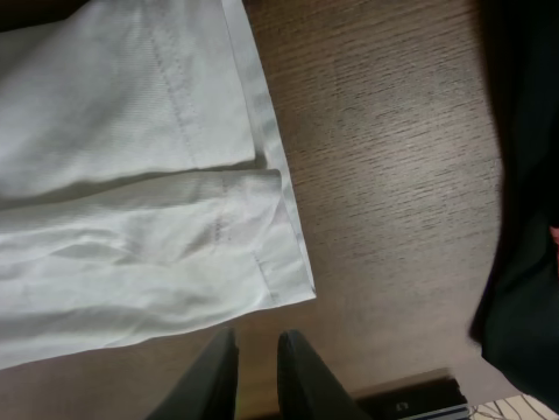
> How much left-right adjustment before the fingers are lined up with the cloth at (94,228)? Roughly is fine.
left: 8 cm
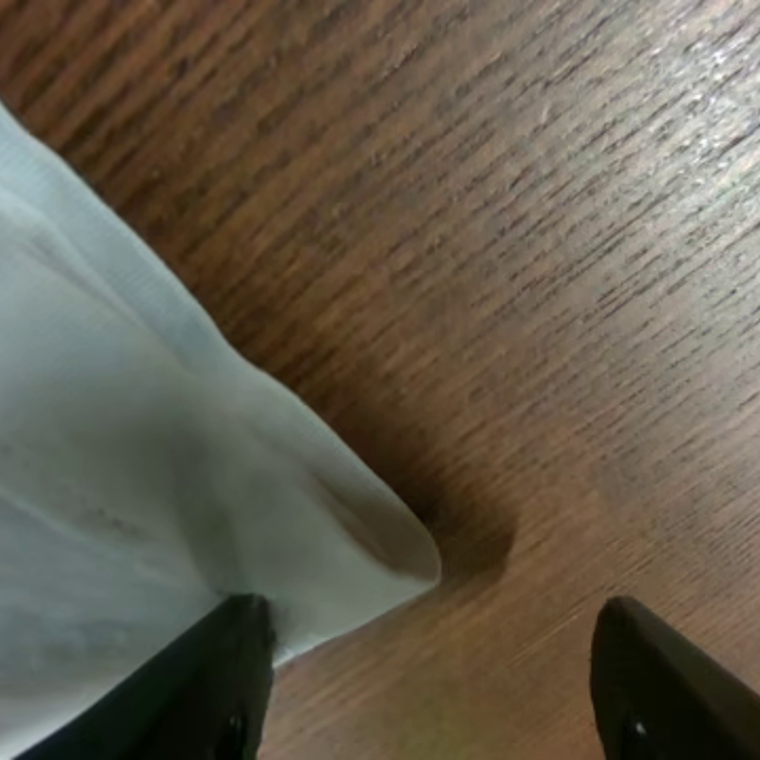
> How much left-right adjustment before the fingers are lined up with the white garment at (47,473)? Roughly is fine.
left: 4 cm
